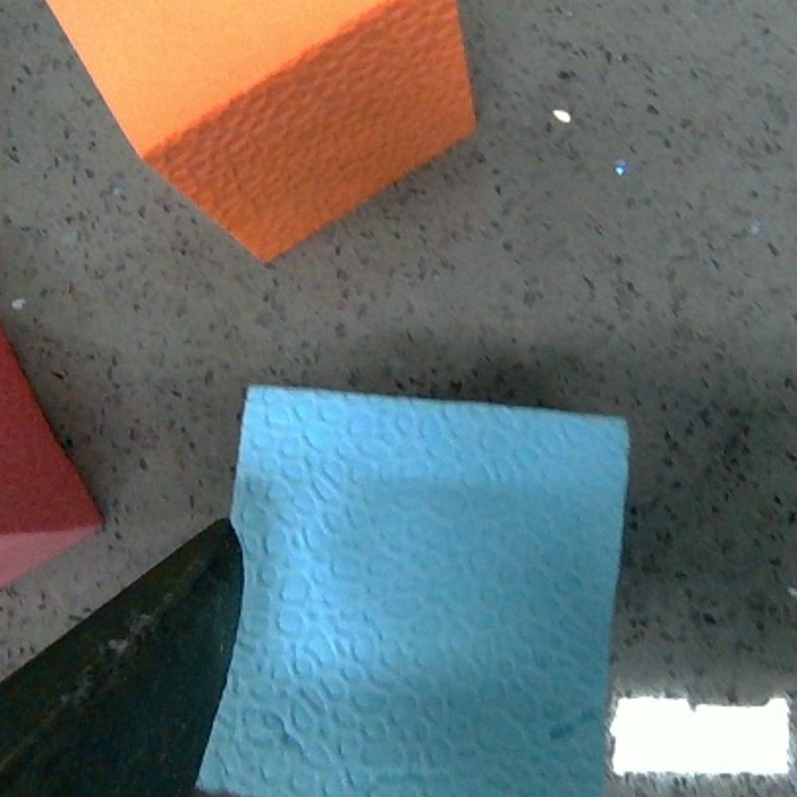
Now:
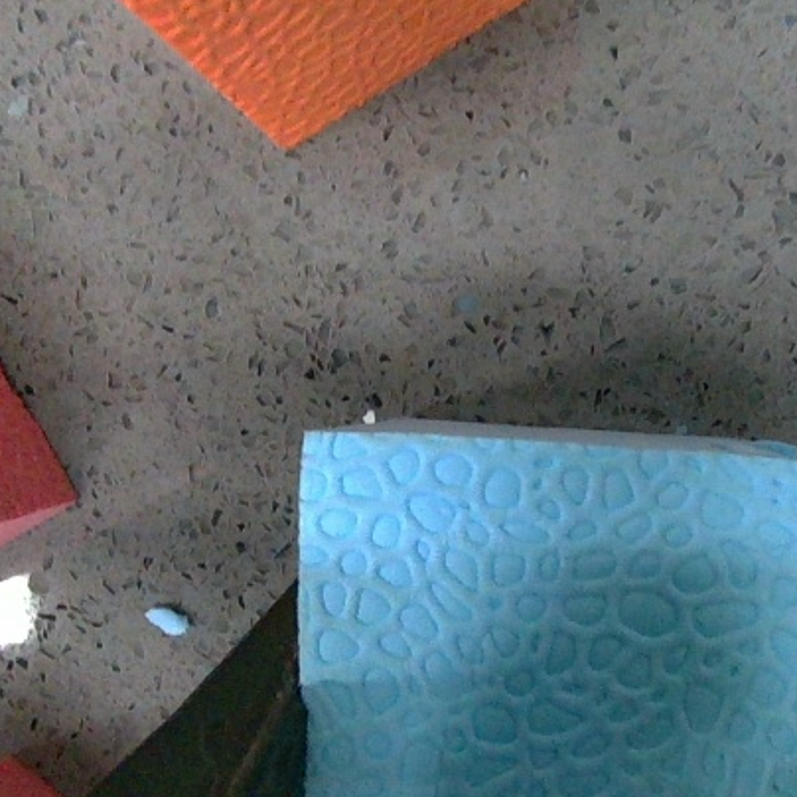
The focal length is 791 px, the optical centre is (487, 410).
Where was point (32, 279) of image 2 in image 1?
[75, 359]
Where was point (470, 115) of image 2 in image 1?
[398, 235]
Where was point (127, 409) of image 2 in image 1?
[143, 454]
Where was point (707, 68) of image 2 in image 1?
[564, 199]
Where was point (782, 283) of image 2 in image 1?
[624, 346]
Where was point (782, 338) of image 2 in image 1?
[626, 386]
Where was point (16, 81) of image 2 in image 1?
[69, 219]
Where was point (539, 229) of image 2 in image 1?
[448, 314]
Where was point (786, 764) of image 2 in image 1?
moved
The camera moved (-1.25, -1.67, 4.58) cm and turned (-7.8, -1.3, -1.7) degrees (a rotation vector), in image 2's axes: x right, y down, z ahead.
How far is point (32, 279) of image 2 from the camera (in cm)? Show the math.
In image 1: (75, 359)
Lens distortion: small
With the camera's turn undone = (75, 359) rotated by (7.8, 1.3, 1.7) degrees = (93, 238)
Parallax in x = 93 - 32 = 61 px
Pixels from centre = 93 - 487 = -394 px
Depth = (focal length * move right - pixels from centre * move ahead) / parallax = (791 * (-1.25) - (-394) * 4.58) / 61 = (-988.75 - (-1804.52)) / 61 = 815.77 / 61 = 13.4 cm
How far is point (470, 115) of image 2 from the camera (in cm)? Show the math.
In image 1: (398, 235)
Lens distortion: small
With the camera's turn undone = (398, 235) rotated by (7.8, 1.3, 1.7) degrees = (420, 116)
Parallax in x = 420 - 470 = -50 px
Pixels from centre = 420 - 487 = -67 px
Depth = (focal length * move right - pixels from centre * move ahead) / parallax = (791 * (-1.25) - (-67) * 4.58) / (-50) = (-988.75 - (-306.86)) / (-50) = -681.89 / (-50) = 13.6 cm
